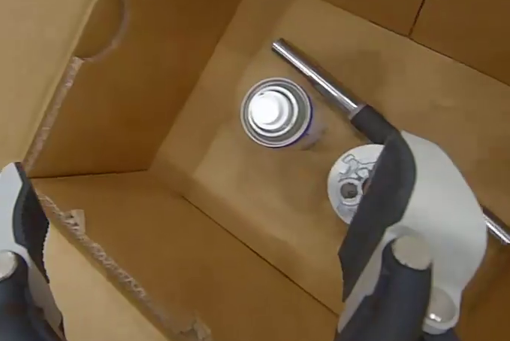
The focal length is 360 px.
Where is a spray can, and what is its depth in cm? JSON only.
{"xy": [276, 113], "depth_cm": 21.5}
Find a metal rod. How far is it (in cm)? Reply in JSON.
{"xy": [312, 74], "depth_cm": 30.0}
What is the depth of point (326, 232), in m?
0.301
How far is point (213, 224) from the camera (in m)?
0.334
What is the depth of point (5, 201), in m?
0.099
